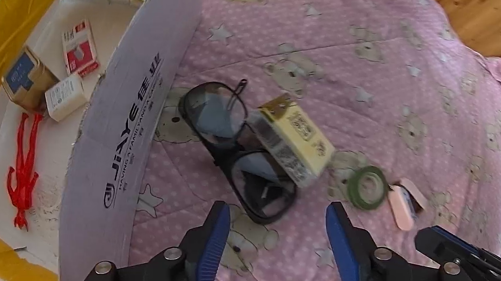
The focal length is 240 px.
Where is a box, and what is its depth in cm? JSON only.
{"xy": [282, 126], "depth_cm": 19.3}
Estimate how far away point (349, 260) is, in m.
0.077
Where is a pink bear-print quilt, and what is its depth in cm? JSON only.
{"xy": [307, 14], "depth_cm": 28.1}
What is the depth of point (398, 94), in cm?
29.8
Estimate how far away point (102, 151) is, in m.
0.103
